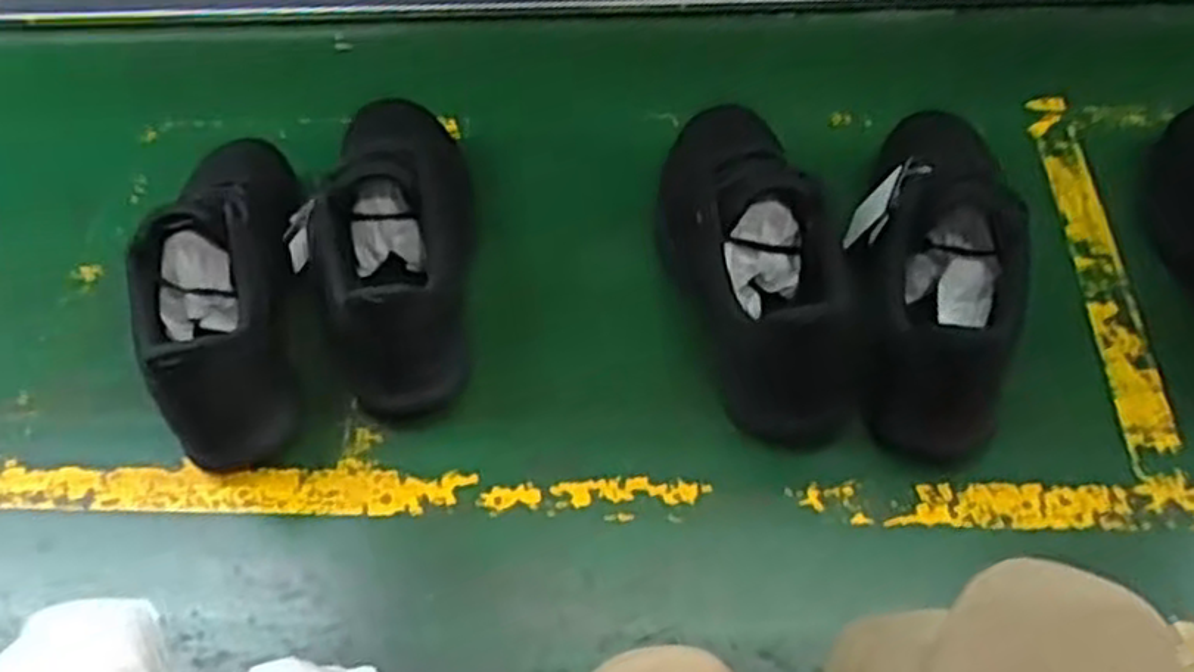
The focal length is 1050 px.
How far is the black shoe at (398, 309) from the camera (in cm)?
89.6
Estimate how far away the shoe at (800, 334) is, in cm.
86.0
